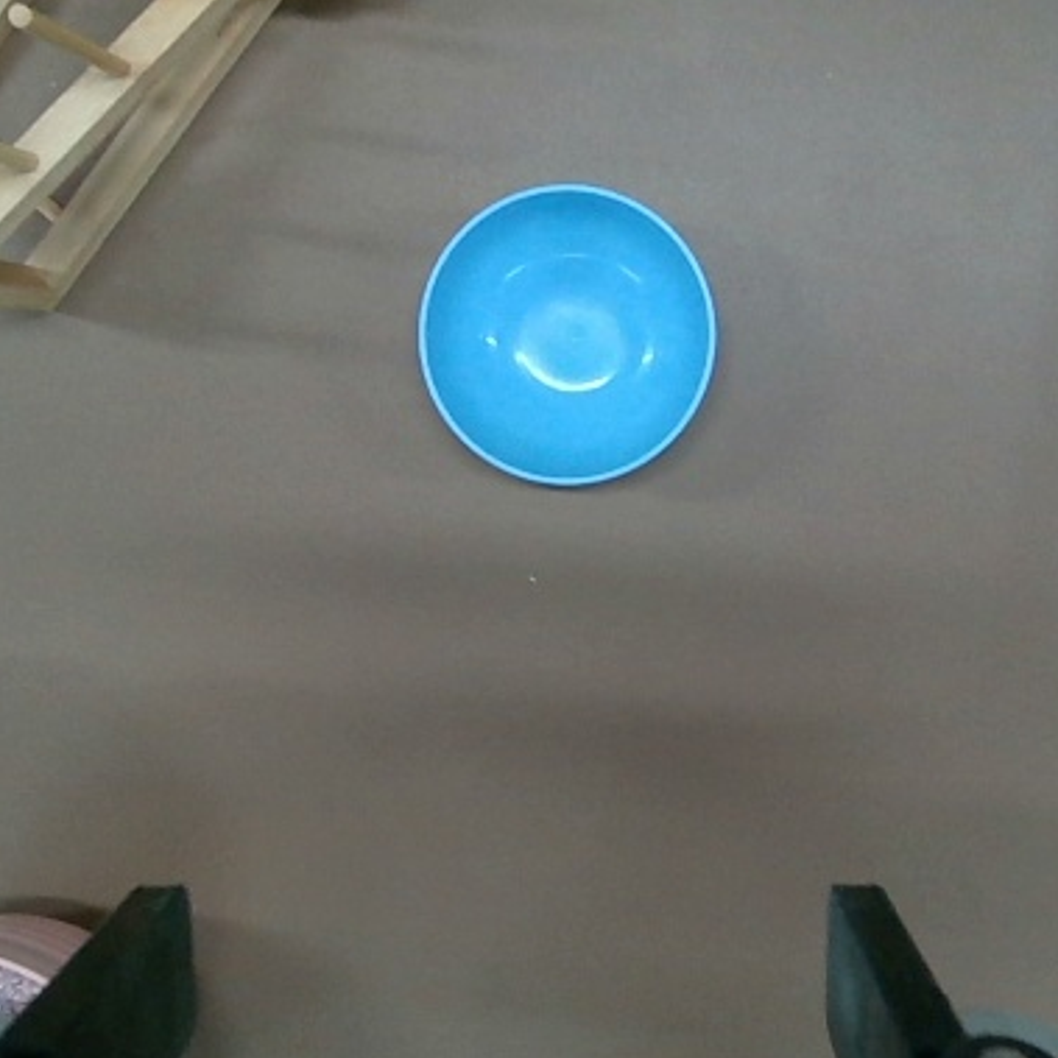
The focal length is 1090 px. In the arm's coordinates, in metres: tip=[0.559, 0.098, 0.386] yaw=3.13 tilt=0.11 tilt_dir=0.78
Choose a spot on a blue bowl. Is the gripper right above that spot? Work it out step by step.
Blue bowl: at (568, 308)
Spot straight below the gripper: (619, 496)
Offset right in the image ≈ -0.022 m
Offset up in the image ≈ 0.095 m
Image right, in the arm's axes = (cos(yaw), sin(yaw)) = (cos(3.13), sin(3.13)) = (-1.000, 0.012)
Image up, in the arm's axes = (-sin(yaw), cos(yaw)) = (-0.012, -1.000)
Move = offset right × image right + offset up × image up = -0.022 × (-1.000, 0.012) + 0.095 × (-0.012, -1.000) = (0.021, -0.095) m
New position = tip + move = (0.559, 0.098) + (0.021, -0.095) = (0.580, 0.003) m
Length of the move = √(0.021² + (-0.095)²) = 0.097 m
Lined up (within 0.02 m)? 0.097 ≥ 0.02, so no
